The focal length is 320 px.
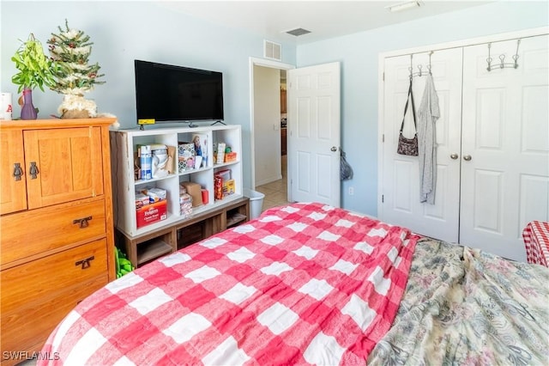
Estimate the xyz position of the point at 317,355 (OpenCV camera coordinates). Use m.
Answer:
(0.13, 0.53, 1.00)

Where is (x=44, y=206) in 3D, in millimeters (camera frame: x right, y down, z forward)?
(-1240, 127, 1745)

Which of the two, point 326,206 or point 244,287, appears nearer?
point 244,287

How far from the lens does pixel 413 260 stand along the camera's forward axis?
1.63 m

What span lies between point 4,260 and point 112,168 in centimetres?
101

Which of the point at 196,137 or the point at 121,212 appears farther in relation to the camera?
the point at 196,137

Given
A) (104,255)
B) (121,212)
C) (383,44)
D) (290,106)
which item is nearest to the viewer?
(104,255)

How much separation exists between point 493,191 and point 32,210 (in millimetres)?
3598

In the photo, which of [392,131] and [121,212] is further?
[392,131]

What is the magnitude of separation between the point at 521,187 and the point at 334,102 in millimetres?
2089

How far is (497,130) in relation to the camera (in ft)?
9.73

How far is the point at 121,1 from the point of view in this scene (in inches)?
101

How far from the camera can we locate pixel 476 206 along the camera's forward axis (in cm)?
316

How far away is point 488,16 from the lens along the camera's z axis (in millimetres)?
2928

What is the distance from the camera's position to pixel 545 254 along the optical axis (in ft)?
5.63

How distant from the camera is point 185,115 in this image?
290cm

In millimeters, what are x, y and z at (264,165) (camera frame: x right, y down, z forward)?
(-182, -325, 5988)

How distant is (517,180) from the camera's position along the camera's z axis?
2.91m

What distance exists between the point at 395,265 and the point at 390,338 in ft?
1.86

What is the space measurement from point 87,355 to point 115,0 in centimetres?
258

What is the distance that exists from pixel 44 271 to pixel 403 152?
324cm

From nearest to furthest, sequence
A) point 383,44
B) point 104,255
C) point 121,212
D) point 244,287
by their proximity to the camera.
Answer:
point 244,287 < point 104,255 < point 121,212 < point 383,44

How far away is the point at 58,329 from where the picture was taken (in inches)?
47.2
